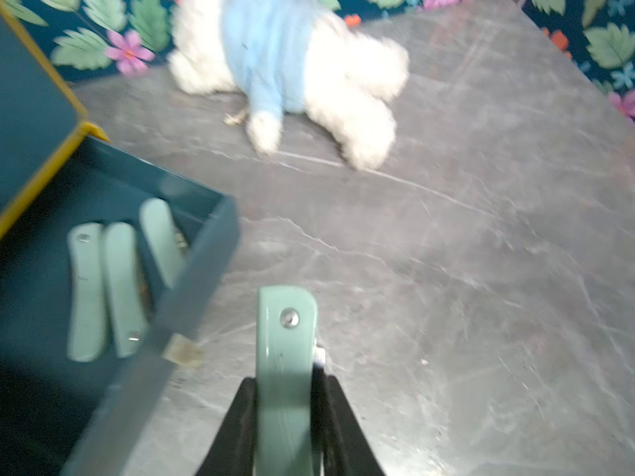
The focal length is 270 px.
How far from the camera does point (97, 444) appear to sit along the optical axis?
125mm

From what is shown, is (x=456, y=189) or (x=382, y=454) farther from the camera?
(x=456, y=189)

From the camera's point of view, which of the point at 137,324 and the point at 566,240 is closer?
the point at 137,324

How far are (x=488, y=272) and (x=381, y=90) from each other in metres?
0.252

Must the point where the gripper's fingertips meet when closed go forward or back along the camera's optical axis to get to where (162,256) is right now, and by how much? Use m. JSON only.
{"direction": "forward", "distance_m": 0.106}

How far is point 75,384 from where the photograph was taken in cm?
16.8

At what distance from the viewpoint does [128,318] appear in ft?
0.580

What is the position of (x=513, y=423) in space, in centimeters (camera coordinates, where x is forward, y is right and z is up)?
(27.4, 18.8, -16.7)

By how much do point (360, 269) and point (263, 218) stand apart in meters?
0.129

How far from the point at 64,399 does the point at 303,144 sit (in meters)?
0.339

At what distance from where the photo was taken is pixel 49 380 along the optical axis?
0.166 meters

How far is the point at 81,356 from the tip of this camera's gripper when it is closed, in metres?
0.170

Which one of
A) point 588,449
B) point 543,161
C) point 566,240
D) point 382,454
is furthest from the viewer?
point 543,161

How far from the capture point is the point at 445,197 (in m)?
0.365

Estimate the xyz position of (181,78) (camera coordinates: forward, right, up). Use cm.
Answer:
(32.9, -17.6, 19.3)

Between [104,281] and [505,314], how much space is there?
0.394 metres

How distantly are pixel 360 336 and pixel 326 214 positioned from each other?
0.137 meters

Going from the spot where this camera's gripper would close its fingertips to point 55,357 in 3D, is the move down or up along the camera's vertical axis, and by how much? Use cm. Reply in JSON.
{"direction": "down", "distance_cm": 2.9}

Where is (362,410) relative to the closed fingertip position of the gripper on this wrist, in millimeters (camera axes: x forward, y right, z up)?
(163, 50, -103)

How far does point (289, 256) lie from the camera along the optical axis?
30.5 cm

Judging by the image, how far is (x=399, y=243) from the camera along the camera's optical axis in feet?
1.084

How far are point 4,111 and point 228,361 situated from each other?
0.233 m

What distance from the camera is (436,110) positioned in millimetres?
424

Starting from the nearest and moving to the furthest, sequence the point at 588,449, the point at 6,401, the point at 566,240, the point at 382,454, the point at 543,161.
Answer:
1. the point at 6,401
2. the point at 382,454
3. the point at 588,449
4. the point at 566,240
5. the point at 543,161

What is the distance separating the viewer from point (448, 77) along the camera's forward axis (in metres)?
0.455

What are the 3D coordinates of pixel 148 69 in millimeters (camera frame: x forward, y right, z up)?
(388, -261, 243)

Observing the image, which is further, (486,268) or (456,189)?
(456,189)
